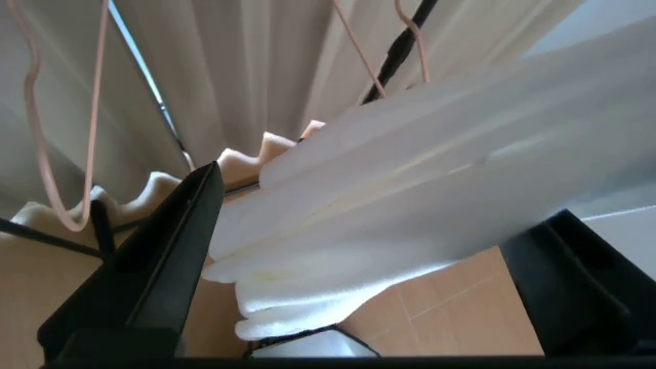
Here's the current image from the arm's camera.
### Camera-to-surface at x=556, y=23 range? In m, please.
1.22 m

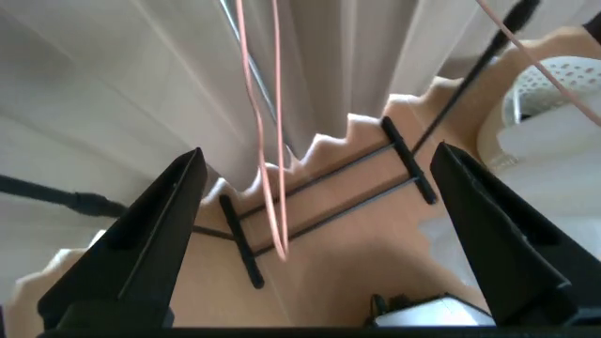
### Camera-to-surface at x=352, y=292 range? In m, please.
1.16 m

